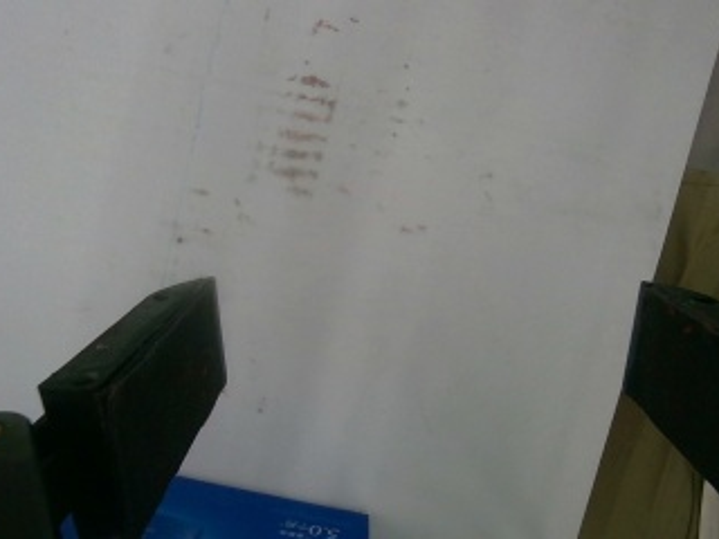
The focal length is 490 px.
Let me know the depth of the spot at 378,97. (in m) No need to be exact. ~0.31 m
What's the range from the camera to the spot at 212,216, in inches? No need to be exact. ~12 in
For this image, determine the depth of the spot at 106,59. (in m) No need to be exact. ~0.30 m
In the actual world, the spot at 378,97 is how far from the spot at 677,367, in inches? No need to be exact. ~10 in
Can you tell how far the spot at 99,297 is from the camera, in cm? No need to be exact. ~30 cm
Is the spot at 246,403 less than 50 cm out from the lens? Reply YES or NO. YES
